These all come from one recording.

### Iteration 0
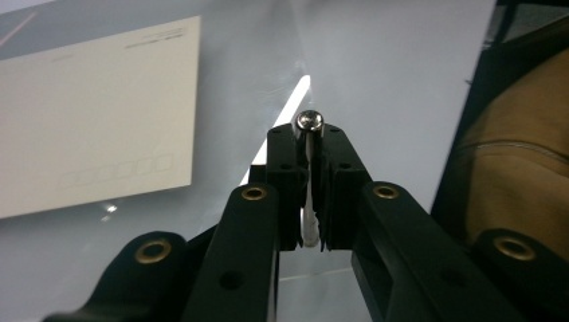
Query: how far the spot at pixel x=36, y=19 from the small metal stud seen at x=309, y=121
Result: 32 cm
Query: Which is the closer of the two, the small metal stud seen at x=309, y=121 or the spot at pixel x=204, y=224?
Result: the small metal stud seen at x=309, y=121

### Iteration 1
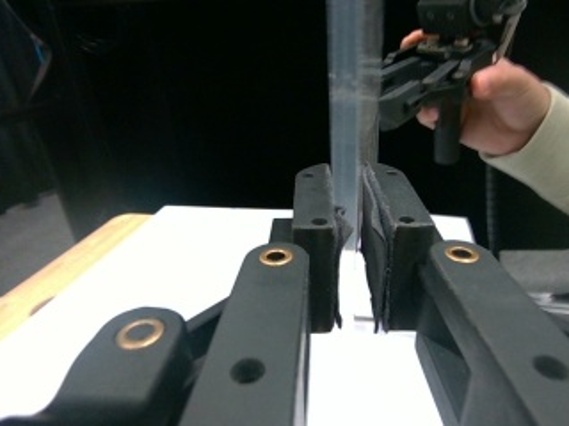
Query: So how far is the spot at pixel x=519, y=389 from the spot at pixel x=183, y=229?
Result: 60 cm
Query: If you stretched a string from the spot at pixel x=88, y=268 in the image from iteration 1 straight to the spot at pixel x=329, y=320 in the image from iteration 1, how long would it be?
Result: 56 cm
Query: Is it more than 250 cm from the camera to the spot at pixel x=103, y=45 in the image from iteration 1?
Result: nope

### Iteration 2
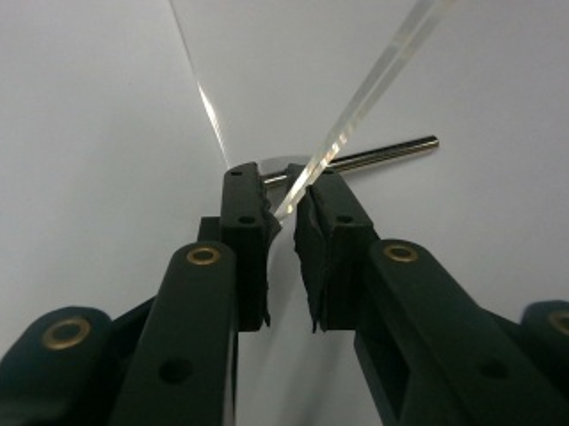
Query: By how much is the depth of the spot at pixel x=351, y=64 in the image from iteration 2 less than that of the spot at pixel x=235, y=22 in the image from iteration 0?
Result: 9 cm
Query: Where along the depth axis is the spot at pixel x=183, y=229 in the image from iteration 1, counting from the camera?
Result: 62 cm
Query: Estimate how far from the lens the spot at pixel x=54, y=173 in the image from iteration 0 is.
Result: 18 cm
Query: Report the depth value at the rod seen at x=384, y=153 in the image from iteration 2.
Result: 14 cm
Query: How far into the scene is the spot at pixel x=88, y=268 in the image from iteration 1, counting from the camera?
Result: 57 cm
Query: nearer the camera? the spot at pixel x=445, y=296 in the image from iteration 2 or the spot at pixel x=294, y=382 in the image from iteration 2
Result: the spot at pixel x=445, y=296 in the image from iteration 2
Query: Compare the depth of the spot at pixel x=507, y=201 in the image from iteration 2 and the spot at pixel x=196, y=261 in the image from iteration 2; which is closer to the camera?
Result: the spot at pixel x=196, y=261 in the image from iteration 2
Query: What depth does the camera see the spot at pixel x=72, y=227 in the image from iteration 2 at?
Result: 13 cm
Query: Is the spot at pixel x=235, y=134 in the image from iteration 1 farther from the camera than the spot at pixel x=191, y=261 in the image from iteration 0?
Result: yep
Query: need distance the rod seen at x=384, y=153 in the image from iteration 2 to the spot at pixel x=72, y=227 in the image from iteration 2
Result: 11 cm
